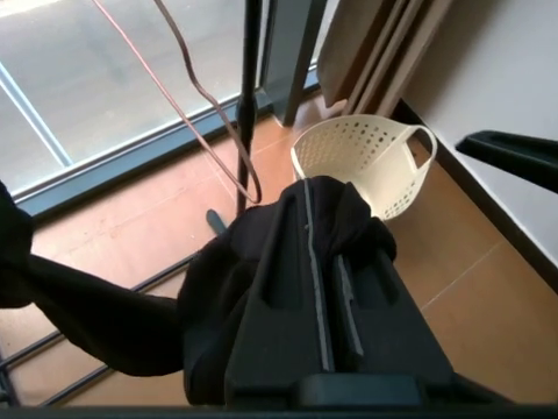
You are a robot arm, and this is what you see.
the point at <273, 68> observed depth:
138.0 cm.
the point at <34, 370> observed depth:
109.2 cm.
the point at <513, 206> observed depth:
127.9 cm.
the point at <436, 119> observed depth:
137.2 cm.
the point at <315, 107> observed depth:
161.2 cm.
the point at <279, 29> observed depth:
122.9 cm.
